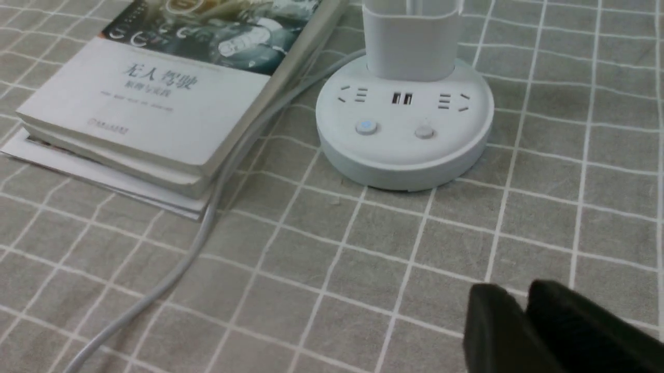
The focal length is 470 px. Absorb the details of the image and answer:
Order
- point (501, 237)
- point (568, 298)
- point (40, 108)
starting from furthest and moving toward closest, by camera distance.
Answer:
point (40, 108)
point (501, 237)
point (568, 298)

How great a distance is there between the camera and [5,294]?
0.326 meters

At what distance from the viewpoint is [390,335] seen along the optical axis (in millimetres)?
286

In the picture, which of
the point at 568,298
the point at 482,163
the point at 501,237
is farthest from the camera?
the point at 482,163

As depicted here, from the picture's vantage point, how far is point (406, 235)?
12.81 inches

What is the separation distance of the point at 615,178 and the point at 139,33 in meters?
0.416

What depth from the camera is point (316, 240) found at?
1.081 ft

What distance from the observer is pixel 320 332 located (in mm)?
290

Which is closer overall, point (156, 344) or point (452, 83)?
point (156, 344)

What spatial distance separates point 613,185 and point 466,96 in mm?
121

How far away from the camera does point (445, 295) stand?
0.977 ft

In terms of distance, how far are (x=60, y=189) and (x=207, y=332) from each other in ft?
0.604

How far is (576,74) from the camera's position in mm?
398

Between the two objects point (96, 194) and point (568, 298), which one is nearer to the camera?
point (568, 298)

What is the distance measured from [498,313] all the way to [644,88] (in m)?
0.375

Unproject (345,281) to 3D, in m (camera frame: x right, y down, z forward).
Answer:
(0.003, 0.057, 0.309)

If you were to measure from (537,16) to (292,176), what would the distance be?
0.945 feet

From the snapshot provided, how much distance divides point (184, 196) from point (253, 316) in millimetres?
112

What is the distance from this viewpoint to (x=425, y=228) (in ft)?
1.074

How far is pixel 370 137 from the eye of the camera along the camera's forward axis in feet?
1.116

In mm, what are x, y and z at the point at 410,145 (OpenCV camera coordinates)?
(49, -35, 332)

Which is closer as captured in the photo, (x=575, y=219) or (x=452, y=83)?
(x=575, y=219)

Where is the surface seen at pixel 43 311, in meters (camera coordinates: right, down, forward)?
(-0.198, 0.077, 0.315)
